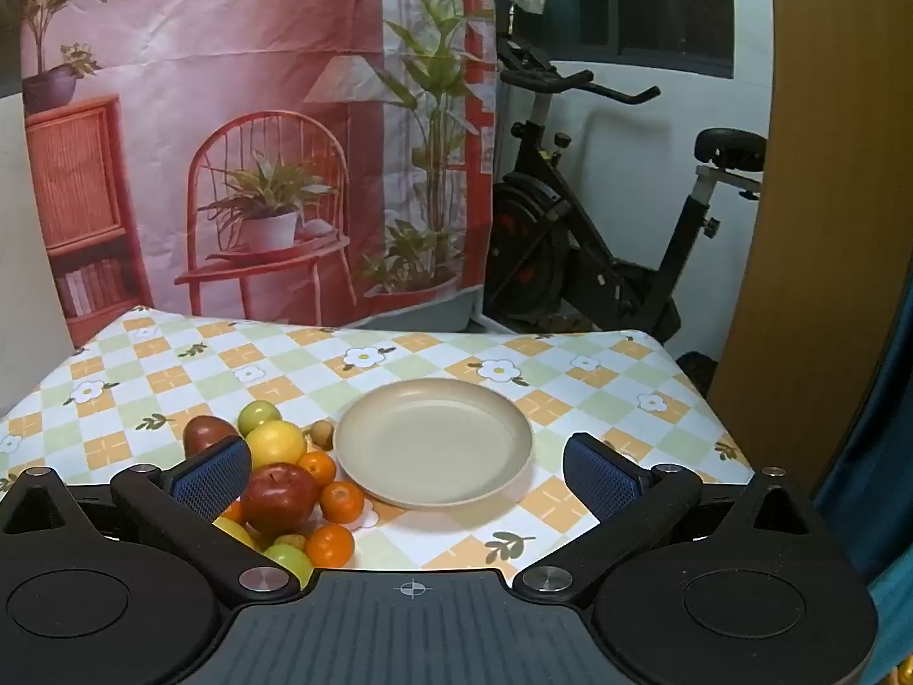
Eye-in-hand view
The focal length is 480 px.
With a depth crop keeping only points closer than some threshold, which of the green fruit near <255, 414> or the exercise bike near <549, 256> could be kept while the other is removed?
the green fruit

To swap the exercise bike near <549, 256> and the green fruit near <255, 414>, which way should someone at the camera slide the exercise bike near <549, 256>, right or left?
left

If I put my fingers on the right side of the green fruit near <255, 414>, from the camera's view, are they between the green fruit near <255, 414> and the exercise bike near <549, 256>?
yes

